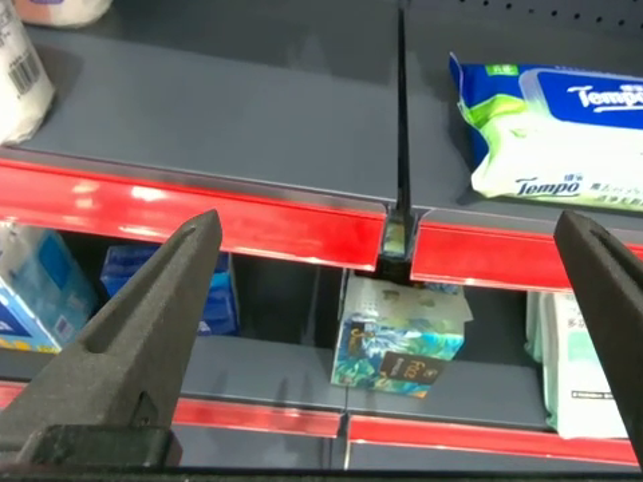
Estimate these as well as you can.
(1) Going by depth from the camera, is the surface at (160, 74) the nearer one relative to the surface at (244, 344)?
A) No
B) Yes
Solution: B)
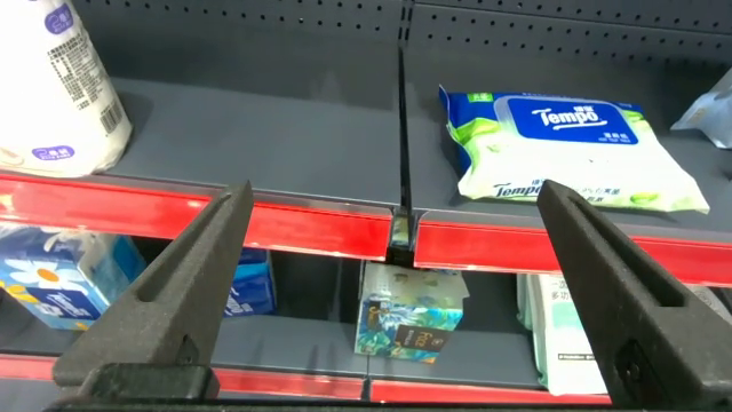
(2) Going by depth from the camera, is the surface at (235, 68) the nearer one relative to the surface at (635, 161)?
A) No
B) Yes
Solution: A)
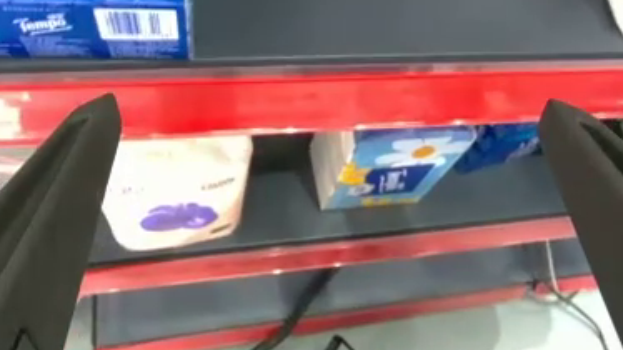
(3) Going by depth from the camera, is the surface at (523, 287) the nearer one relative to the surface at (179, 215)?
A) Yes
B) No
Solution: B)
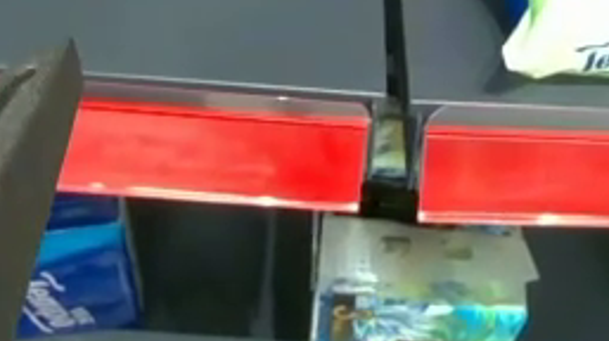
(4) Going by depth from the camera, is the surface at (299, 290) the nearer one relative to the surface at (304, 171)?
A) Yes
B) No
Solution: B)
